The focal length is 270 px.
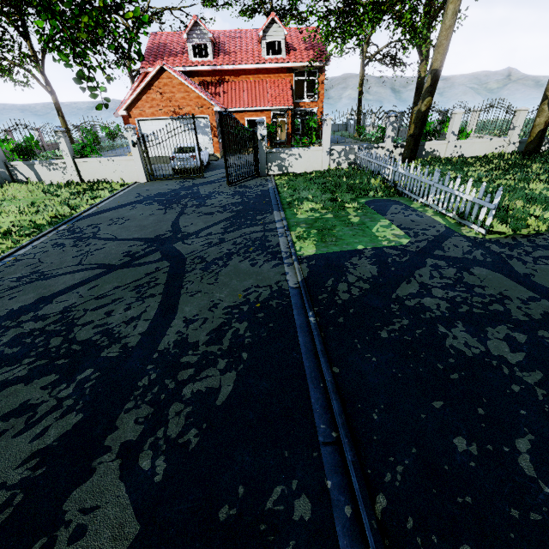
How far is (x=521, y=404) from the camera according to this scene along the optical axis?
2.85 metres

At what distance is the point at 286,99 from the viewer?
2278 cm

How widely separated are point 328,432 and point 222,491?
43.8 inches

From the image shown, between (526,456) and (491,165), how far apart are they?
44.8 ft

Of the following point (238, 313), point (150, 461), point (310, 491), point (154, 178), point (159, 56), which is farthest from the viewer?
point (159, 56)

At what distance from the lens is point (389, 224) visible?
7387 mm

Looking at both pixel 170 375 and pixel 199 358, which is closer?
pixel 170 375

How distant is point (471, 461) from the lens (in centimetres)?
245

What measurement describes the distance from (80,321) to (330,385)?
405 cm

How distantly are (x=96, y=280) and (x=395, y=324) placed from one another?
5.63 m

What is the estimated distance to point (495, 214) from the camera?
23.2 feet

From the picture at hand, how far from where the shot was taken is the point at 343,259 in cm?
587

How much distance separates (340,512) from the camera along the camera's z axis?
7.33 feet

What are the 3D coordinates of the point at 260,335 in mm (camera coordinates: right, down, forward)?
(-208, 900, 4027)

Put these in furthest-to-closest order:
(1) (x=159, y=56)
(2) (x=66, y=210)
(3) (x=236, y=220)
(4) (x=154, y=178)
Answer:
(1) (x=159, y=56), (4) (x=154, y=178), (2) (x=66, y=210), (3) (x=236, y=220)

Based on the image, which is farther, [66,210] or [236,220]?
[66,210]

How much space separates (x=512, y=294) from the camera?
175 inches

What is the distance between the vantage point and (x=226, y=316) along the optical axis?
445 cm

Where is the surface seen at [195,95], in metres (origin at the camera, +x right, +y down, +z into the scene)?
(-5.47, -12.32, 18.91)

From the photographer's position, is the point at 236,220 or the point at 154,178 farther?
the point at 154,178

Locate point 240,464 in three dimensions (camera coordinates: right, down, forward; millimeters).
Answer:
(-315, 1764, 2549)

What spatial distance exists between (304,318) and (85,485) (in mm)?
3120

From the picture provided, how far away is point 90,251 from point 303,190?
7426mm
